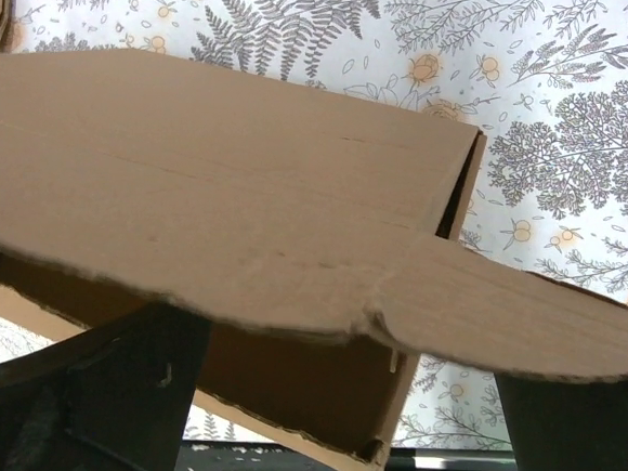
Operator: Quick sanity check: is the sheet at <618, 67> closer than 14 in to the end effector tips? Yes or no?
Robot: Yes
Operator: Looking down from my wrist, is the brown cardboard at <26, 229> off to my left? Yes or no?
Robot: Yes
